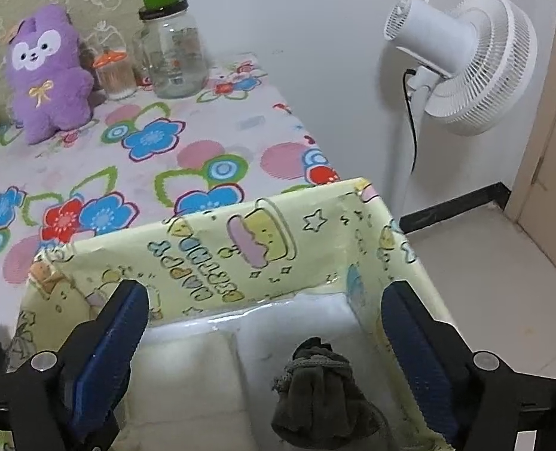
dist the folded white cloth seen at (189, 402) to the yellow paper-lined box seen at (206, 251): 88 millimeters.
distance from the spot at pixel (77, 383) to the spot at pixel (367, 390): 179 millimeters.
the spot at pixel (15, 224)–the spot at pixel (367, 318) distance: 389 millimeters.
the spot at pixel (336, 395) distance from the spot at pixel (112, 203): 294 millimeters.
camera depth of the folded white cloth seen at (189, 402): 186 millimeters.
